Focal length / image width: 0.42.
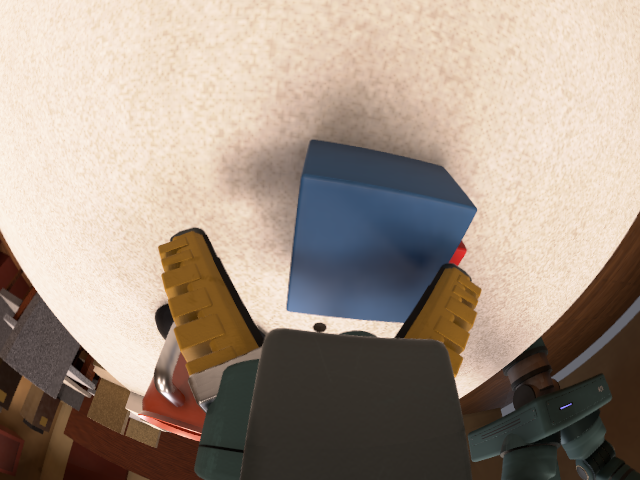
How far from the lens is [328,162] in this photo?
12.7 centimetres

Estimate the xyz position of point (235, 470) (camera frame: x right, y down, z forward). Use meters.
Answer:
(-0.017, 0.047, 0.038)

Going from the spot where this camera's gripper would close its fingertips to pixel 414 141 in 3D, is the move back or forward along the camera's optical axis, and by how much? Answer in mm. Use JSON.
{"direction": "forward", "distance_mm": 22}

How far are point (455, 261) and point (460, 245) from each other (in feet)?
0.03

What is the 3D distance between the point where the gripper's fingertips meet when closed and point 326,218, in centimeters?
2.5

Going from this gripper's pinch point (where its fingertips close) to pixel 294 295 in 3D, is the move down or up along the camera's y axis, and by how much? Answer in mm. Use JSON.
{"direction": "down", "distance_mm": 20}

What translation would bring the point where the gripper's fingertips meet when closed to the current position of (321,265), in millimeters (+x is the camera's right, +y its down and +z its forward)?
(-1, 0, 15)

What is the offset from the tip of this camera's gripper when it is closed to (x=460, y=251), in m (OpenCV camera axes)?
(0.081, -0.008, 0.012)

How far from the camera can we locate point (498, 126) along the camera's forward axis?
0.453 ft

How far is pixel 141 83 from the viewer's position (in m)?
0.13

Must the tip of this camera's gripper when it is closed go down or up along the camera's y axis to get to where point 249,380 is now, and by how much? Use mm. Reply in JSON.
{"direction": "down", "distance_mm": 19}

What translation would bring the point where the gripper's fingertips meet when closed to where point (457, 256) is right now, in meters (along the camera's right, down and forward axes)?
(0.080, -0.004, 0.014)

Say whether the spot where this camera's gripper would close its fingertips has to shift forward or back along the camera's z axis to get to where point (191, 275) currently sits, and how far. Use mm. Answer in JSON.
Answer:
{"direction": "back", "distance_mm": 39}

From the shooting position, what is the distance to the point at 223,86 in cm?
13.4

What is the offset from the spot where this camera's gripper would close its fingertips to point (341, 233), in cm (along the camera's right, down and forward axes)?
(0.9, -1.8, 0.1)

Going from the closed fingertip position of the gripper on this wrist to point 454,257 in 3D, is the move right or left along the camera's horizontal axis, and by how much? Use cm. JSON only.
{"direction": "right", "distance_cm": 7.8}

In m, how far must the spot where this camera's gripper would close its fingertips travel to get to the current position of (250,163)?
0.09

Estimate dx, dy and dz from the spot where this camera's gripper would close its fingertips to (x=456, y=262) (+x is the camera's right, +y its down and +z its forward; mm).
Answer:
(81, -1, 18)
